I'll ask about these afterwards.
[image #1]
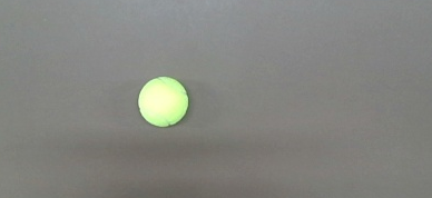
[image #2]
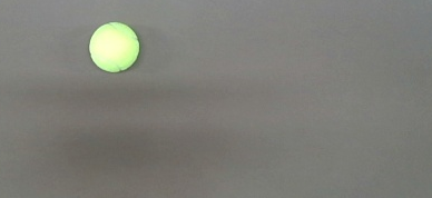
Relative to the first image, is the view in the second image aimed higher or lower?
Lower
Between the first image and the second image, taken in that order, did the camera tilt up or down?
Down
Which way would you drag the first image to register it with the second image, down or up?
Up
